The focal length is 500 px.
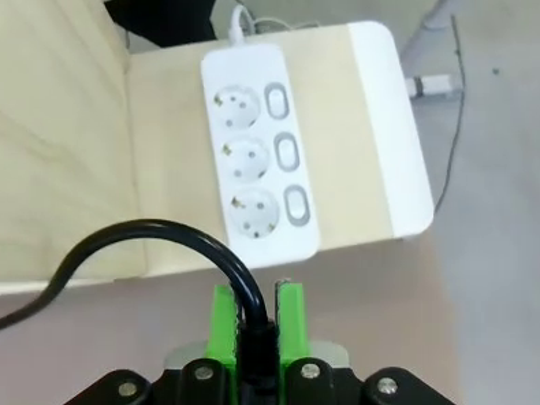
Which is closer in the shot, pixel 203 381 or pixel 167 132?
pixel 203 381

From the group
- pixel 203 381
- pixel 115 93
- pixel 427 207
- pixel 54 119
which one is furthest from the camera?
pixel 427 207

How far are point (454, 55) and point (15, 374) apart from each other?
148.4cm

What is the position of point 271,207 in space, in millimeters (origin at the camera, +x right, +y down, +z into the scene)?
(1, 4, 371)

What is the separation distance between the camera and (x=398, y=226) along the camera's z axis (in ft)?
1.357

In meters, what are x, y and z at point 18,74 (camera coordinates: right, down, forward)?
(-0.103, -0.052, 0.181)

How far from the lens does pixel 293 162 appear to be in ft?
1.245

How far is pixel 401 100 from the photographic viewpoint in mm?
430

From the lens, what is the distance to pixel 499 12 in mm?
1501

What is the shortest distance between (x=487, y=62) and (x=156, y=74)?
1.367 m

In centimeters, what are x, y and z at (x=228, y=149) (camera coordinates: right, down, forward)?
(-3.1, -4.0, 37.6)

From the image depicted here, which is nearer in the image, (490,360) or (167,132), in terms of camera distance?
(167,132)

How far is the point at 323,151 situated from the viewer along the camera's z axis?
16.54 inches

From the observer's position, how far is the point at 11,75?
17.3 cm

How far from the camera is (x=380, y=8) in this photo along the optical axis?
146.9 centimetres

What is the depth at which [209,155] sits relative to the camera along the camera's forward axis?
418mm

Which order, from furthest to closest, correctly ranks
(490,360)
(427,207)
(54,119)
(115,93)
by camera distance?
1. (490,360)
2. (427,207)
3. (115,93)
4. (54,119)

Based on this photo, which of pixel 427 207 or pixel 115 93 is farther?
pixel 427 207

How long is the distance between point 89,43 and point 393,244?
322 millimetres

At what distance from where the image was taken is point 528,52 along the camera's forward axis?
148.6 centimetres

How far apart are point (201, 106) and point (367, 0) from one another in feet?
4.074

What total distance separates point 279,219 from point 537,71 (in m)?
1.499

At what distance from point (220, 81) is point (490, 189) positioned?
1.250 metres
